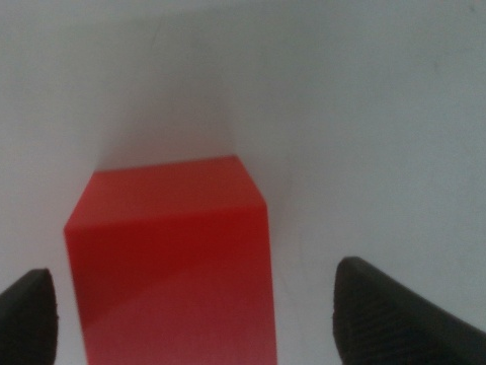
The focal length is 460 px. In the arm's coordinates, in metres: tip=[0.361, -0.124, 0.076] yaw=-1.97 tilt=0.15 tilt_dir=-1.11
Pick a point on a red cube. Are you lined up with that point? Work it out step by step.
Red cube: at (168, 258)
Where the gripper would land: (199, 302)
Offset right in the image ≈ -0.008 m
Offset up in the image ≈ 0.015 m
Image right, in the arm's axes = (cos(yaw), sin(yaw)) = (cos(-1.97), sin(-1.97)) = (-0.389, -0.921)
Image up, in the arm's axes = (-sin(yaw), cos(yaw)) = (0.921, -0.389)
Move = offset right * image right + offset up * image up = -0.008 * (-0.389, -0.921) + 0.015 * (0.921, -0.389) = (0.017, 0.002) m
New position = tip + move = (0.361, -0.124) + (0.017, 0.002) = (0.378, -0.122) m
Length of the move = sqrt(0.017^2 + 0.002^2) = 0.017 m
Lined up (within 0.02 m)? 0.017 < 0.02, so yes
